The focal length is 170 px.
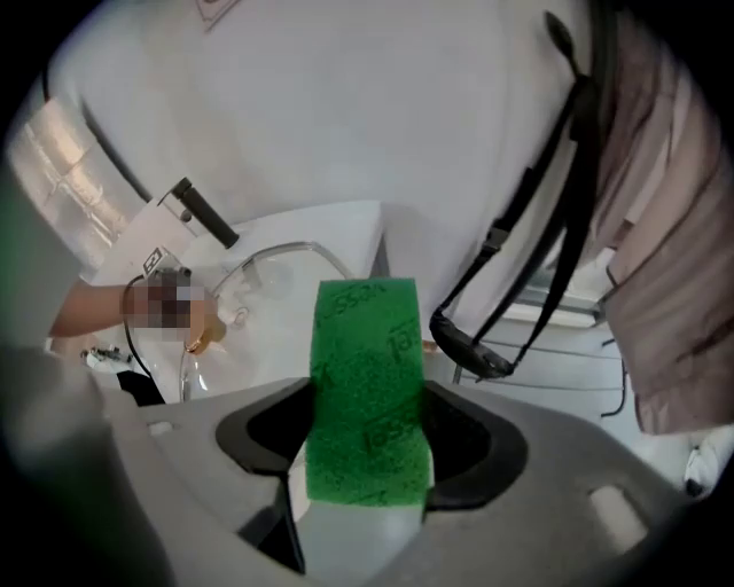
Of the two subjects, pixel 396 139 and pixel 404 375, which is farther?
pixel 396 139

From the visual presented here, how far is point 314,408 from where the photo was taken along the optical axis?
96mm

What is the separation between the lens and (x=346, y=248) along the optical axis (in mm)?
218

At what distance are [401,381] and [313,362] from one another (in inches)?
2.22

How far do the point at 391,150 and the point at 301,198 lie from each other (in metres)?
0.181

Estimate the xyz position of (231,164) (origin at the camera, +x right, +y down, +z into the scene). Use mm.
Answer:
(-266, -251, 236)

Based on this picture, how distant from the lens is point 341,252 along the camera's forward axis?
0.218 m

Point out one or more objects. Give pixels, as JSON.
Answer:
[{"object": "lid", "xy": [247, 288]}]

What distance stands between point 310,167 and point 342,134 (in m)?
0.077

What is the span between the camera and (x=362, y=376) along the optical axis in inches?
3.96

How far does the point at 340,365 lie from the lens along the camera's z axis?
102 millimetres

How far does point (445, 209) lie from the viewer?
0.229 metres

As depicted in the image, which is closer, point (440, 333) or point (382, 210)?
point (382, 210)

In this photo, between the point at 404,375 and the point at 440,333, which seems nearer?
the point at 404,375

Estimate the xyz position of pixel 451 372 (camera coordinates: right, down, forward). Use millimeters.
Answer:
(374, 356, 700)

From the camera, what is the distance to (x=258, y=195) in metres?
0.292

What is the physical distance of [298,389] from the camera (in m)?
0.087

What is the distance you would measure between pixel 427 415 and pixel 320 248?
0.692 ft
